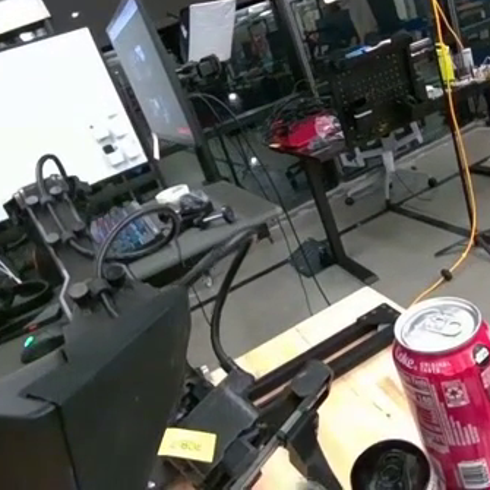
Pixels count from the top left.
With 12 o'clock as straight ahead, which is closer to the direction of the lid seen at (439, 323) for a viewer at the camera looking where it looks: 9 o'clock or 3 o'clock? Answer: 3 o'clock
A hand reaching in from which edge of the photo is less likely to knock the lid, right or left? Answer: left
